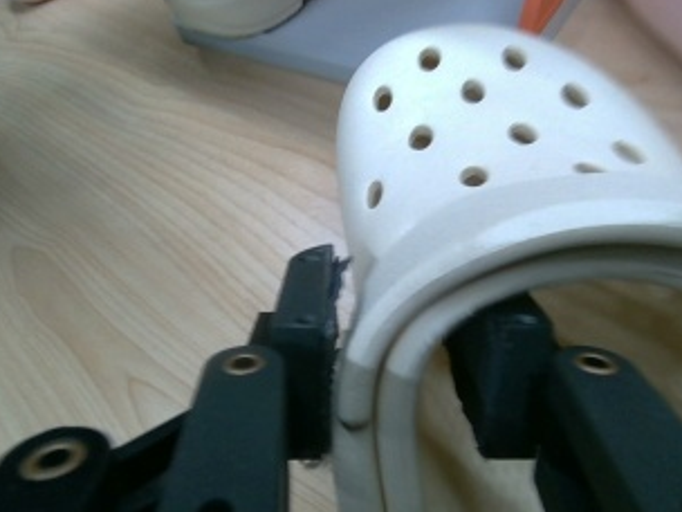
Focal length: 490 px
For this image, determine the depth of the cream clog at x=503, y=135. 9.9 centimetres.
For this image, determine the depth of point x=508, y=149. 9.6 centimetres.
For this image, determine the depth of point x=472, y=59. 12.9 centimetres.
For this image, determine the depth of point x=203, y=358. 19.7 centimetres.
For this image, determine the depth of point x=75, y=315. 23.2 centimetres.
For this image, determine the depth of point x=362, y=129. 13.2 centimetres.
